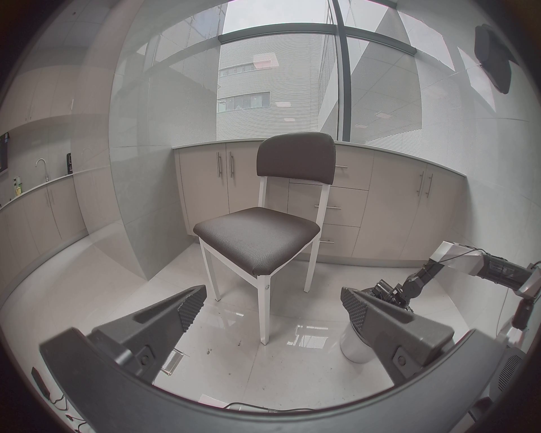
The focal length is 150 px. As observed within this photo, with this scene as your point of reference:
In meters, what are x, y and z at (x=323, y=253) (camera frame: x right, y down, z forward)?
(0.346, 0.245, 0.906)

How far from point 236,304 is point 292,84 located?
5.682ft

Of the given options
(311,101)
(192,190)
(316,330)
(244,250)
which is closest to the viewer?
(244,250)

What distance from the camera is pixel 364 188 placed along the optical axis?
0.70 m

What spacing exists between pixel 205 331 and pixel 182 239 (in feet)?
2.42

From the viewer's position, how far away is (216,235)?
44.1 cm

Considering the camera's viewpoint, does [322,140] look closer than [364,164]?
Yes

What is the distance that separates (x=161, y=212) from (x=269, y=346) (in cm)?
97.0

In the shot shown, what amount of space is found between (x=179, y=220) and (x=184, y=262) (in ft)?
1.03

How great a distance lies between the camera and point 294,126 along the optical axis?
1.20 metres

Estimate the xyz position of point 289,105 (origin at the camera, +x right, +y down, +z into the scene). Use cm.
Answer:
(17.1, -100.7, 112.3)

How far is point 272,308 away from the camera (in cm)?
66.2

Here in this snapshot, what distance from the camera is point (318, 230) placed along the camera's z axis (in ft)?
1.84

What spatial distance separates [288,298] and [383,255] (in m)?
0.70

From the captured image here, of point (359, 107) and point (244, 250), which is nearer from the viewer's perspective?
point (244, 250)

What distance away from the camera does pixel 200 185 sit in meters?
0.90

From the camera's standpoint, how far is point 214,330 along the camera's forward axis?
52.7cm

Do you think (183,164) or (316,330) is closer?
(316,330)

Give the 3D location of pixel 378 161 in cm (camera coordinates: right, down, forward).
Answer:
(57.0, -29.0, 63.3)

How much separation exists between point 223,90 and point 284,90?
61.8 cm

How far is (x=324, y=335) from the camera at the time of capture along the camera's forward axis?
0.52m

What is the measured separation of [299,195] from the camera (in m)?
0.80

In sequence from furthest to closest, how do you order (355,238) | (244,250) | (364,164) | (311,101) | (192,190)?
(311,101)
(192,190)
(355,238)
(364,164)
(244,250)
